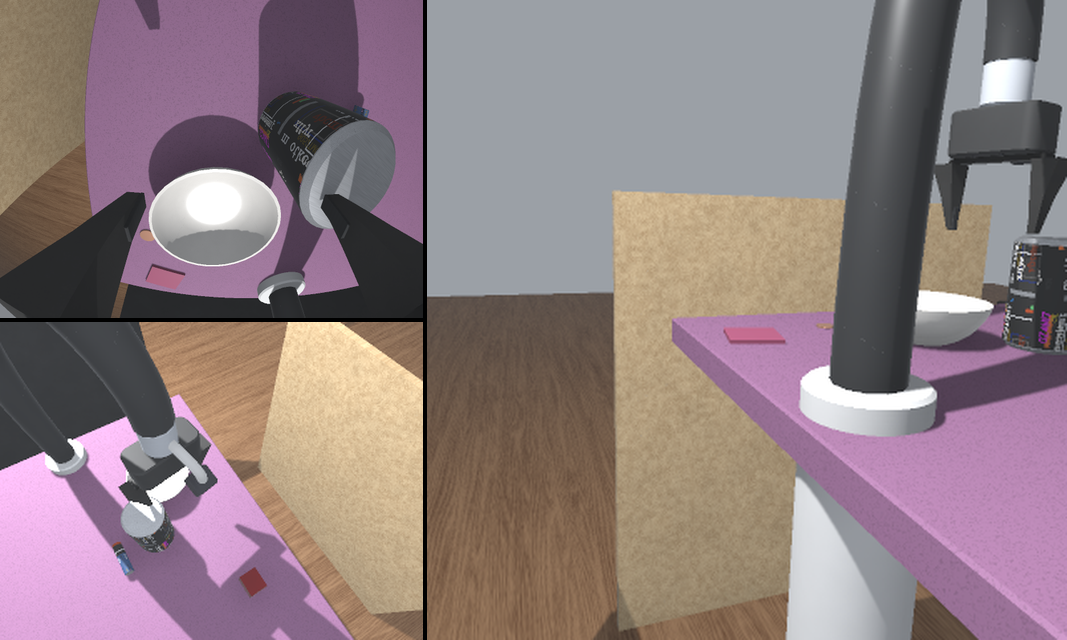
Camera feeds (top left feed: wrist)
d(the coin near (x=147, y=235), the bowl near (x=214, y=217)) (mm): 97
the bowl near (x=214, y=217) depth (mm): 239
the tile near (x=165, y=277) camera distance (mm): 294
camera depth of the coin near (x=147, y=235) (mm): 254
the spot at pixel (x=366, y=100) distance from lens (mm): 184
